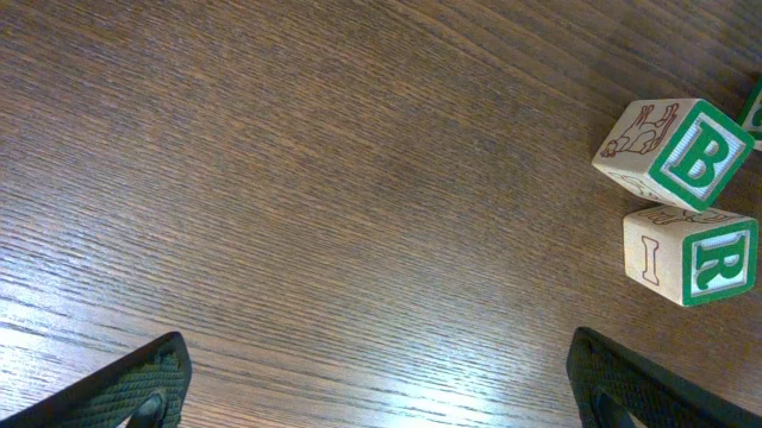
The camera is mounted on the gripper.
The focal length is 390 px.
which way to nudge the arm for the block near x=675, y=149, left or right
right
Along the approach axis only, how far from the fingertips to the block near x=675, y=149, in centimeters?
5.6 cm
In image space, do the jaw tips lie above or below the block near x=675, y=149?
below
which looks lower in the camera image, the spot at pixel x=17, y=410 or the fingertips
the spot at pixel x=17, y=410
